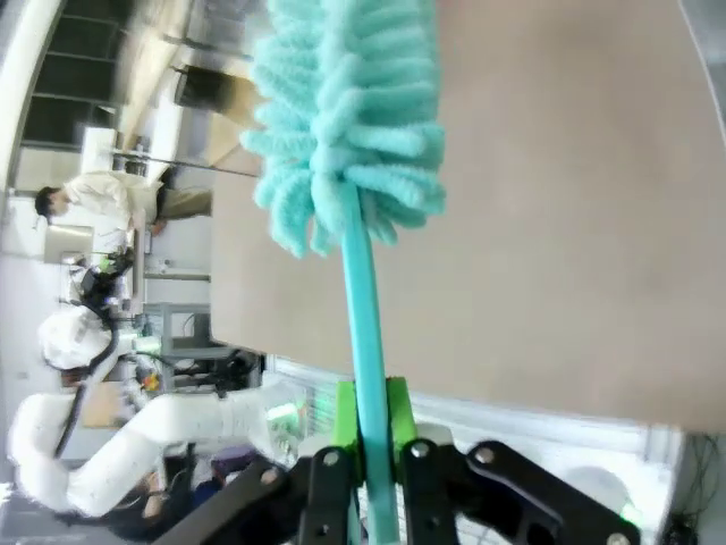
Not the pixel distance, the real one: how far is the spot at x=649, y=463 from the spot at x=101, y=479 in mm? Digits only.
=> 992
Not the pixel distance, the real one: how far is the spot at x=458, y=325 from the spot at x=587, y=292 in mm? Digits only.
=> 186
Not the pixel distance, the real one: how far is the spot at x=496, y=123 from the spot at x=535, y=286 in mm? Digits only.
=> 206
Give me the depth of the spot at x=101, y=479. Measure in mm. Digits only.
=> 701
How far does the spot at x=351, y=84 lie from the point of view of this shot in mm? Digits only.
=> 124
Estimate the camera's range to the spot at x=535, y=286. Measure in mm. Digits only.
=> 425
